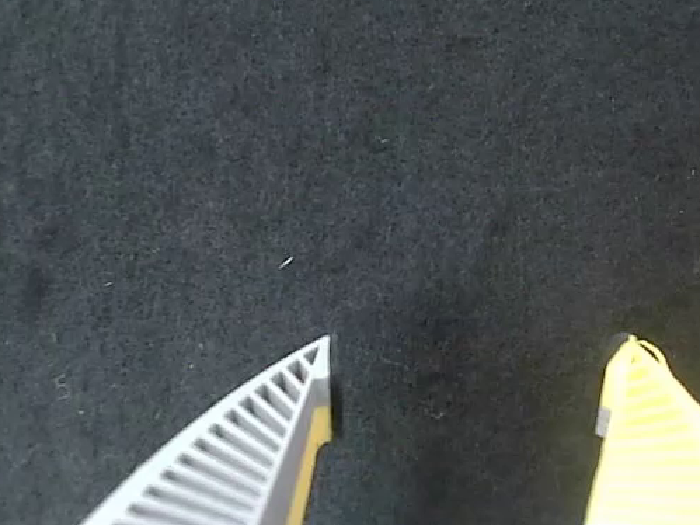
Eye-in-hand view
What is the direct line distance between point [171, 368] and point [3, 510] (meters)? Just the number.
0.053
What is the direct line distance between point [94, 296] and point [355, 148] (meters)? Just the number.
0.080
What is the direct line distance between point [681, 463] and point [681, 47] (meters)? Just the number.
0.122
